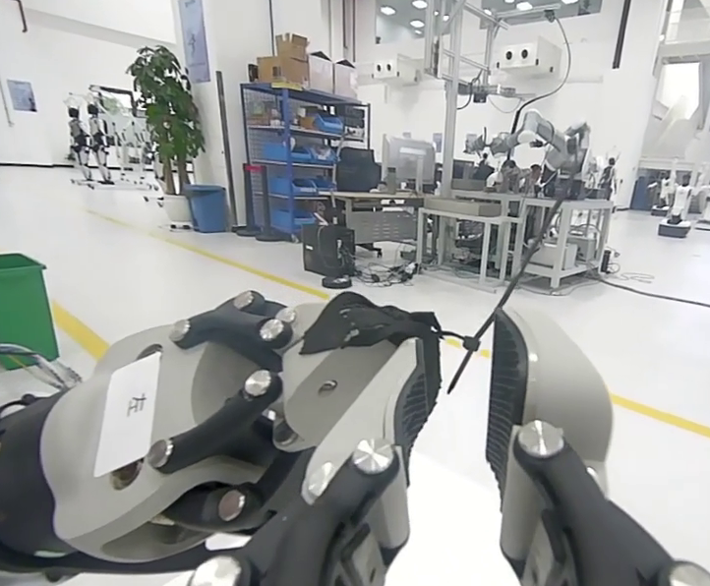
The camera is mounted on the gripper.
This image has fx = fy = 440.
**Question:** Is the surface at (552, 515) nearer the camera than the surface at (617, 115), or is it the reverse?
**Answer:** the surface at (552, 515)

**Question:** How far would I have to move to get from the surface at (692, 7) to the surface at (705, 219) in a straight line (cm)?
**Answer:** 267 centimeters

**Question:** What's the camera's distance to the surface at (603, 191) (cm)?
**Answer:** 394 centimeters

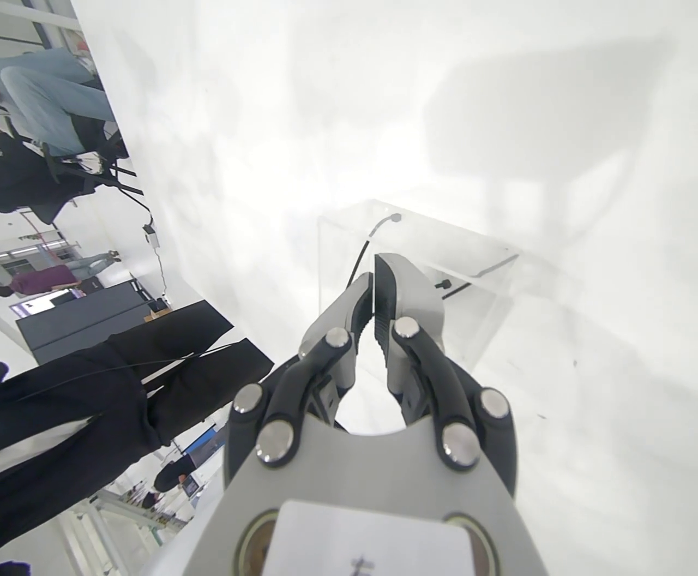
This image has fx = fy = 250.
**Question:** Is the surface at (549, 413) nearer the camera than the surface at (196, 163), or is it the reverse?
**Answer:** the surface at (549, 413)

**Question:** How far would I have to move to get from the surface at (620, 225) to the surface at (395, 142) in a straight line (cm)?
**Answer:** 10 centimeters

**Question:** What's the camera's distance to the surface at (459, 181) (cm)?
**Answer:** 11 centimeters

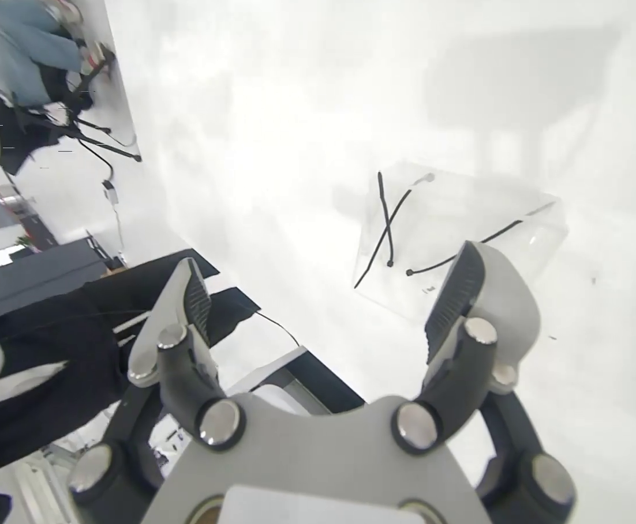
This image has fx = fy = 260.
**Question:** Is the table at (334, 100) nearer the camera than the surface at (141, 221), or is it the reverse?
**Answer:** the table at (334, 100)

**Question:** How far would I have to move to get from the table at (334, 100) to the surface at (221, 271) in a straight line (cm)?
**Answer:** 33 centimeters

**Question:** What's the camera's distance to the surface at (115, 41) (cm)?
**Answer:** 31 centimeters

